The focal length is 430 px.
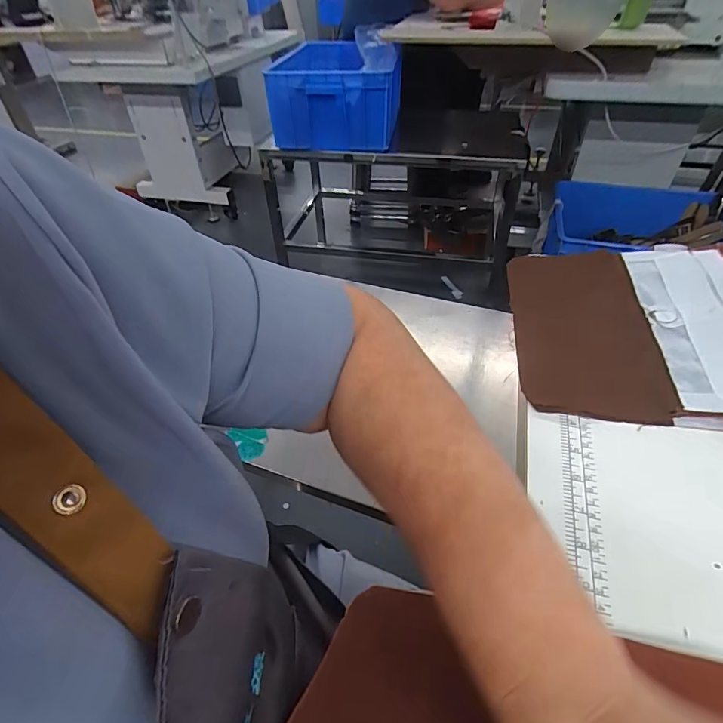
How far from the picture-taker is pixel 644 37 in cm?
107.3

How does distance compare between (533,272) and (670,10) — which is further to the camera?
(670,10)

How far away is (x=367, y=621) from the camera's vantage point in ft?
0.96

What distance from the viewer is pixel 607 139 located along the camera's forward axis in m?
1.41

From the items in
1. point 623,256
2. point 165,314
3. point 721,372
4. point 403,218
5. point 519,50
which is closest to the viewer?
point 165,314

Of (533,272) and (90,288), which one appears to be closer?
(90,288)

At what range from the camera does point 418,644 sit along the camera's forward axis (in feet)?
0.86

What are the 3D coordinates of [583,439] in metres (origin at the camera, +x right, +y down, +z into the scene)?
(0.174, 0.061, 0.334)

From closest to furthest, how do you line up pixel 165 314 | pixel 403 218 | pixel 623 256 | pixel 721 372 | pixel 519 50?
pixel 165 314 → pixel 721 372 → pixel 623 256 → pixel 519 50 → pixel 403 218

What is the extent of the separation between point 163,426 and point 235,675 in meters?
0.12

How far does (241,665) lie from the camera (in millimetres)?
199

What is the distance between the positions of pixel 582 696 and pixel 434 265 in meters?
1.80

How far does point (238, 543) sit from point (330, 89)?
1.22m

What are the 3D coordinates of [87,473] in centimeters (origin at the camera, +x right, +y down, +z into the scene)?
(-10.5, 4.3, 16.4)

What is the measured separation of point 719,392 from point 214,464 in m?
0.39

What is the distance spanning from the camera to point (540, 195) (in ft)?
7.33

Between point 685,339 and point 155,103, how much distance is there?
2030mm

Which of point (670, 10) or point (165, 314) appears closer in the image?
point (165, 314)

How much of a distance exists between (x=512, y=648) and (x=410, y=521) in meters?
0.07

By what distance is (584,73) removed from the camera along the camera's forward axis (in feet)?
3.76

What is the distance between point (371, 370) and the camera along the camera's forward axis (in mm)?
258

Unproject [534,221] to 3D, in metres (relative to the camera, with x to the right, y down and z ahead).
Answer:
(0.796, -0.643, 1.967)

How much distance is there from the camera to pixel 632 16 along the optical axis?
3.841 feet
